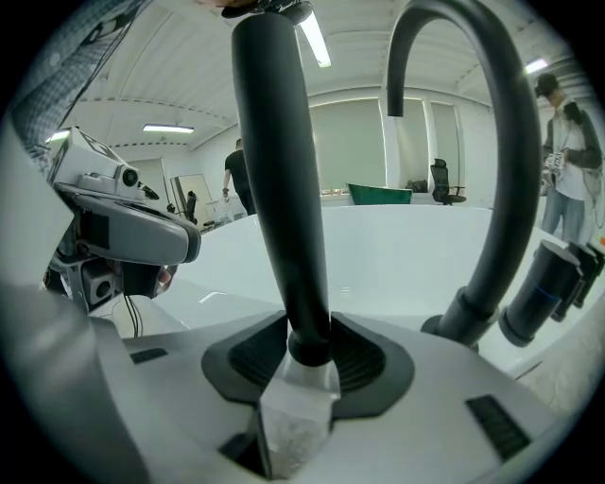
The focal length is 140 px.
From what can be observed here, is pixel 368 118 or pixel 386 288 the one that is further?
pixel 368 118

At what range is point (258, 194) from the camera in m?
0.074

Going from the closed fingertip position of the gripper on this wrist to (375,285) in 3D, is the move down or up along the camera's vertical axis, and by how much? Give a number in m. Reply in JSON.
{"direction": "down", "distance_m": 0.192}

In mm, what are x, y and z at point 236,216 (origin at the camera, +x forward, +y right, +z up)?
(3837, -2021, 725)

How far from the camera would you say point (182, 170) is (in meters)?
3.341

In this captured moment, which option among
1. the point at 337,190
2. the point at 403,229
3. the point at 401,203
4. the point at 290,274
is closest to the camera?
the point at 290,274

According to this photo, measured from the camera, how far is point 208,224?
148.79 inches

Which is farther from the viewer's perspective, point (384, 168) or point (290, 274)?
point (384, 168)

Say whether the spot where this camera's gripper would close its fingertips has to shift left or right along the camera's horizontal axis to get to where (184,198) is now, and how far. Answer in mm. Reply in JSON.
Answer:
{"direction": "left", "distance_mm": 3632}

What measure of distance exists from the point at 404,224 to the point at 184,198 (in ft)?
16.852

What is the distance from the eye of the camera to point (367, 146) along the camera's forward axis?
2.661 metres

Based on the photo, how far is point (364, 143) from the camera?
8.696 ft

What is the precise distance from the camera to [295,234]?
7.5 centimetres

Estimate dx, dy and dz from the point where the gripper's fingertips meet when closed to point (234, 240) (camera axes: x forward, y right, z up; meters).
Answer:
(0.530, -0.336, 0.055)

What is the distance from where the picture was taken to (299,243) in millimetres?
77

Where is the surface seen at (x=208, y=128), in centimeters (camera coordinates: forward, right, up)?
(296.9, -283.9, 326.6)

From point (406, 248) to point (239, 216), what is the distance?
411.6cm

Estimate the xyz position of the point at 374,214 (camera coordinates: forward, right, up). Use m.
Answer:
(0.673, 0.343, 0.136)

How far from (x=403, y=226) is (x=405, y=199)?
2179 millimetres

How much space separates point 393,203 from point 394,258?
212.7 cm

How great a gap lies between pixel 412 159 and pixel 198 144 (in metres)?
6.020

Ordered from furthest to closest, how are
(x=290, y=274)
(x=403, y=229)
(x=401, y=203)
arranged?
(x=401, y=203) → (x=403, y=229) → (x=290, y=274)

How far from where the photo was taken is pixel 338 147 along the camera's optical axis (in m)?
2.836

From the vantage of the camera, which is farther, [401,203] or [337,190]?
[337,190]

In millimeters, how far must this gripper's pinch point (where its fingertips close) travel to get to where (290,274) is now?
41

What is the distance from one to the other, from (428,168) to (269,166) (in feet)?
13.034

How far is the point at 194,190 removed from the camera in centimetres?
371.7
